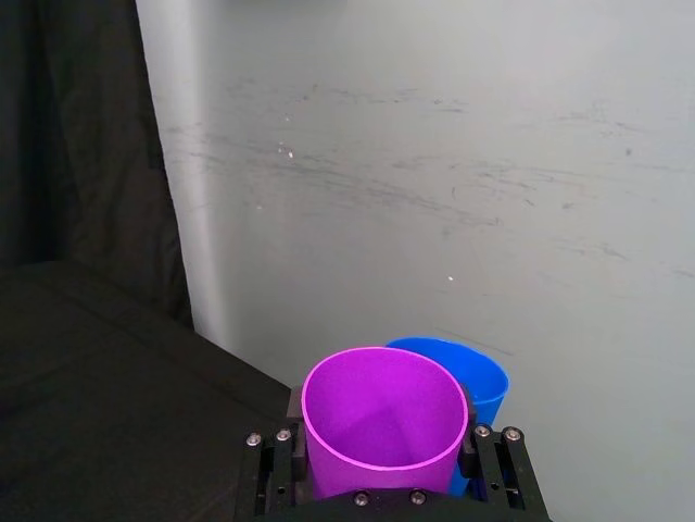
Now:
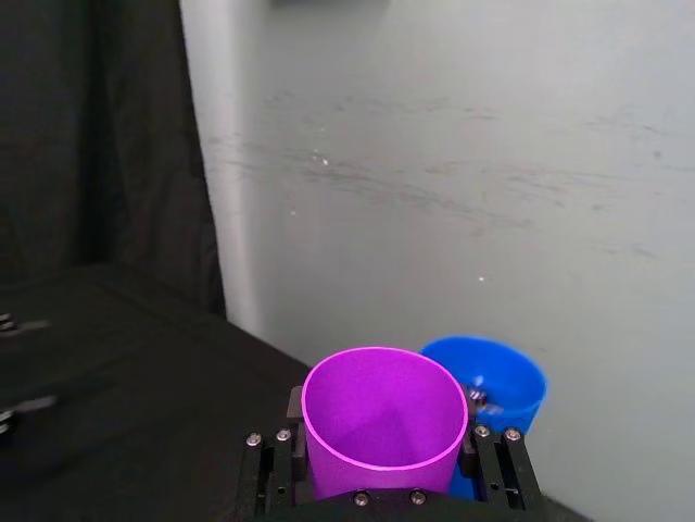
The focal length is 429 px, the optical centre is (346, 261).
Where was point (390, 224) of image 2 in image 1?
[358, 221]
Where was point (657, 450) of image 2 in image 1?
[624, 452]
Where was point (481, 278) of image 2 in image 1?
[451, 279]
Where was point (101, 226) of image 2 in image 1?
[49, 221]
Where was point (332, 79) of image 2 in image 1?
[297, 67]
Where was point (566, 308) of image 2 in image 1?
[536, 309]
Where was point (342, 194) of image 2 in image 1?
[308, 188]
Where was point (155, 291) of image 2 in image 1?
[106, 292]
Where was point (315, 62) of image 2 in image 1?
[279, 48]
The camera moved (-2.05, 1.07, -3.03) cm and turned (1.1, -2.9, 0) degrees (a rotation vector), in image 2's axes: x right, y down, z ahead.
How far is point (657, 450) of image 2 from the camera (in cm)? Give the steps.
Same point in image 1: (624, 452)
Lens distortion: small
Without the rotation = (624, 452) rotated by (-1.1, 2.9, 0) degrees = (659, 469)
Shift in y = 469 − 450 = 19 px
Pixels from centre = 469 − 261 = 208 px
Depth = (focal length × move down − pixels from centre × move ahead) / shift = (429 × 1.07 − 208 × (-3.03)) / 19 = (459.03 − (-630.24)) / 19 = 1089.27 / 19 = 57.3 cm
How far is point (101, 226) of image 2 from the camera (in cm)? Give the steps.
Same point in image 1: (49, 221)
Lens distortion: small
Without the rotation = (49, 221) rotated by (-1.1, 2.9, 0) degrees = (80, 230)
Shift in x = 80 − 101 = -21 px
Pixels from centre = 80 − 346 = -266 px
Depth = (focal length × move right − pixels from centre × move ahead) / shift = (429 × (-2.05) − (-266) × (-3.03)) / (-21) = (-879.45 − 805.98) / (-21) = -1685.43 / (-21) = 80.3 cm
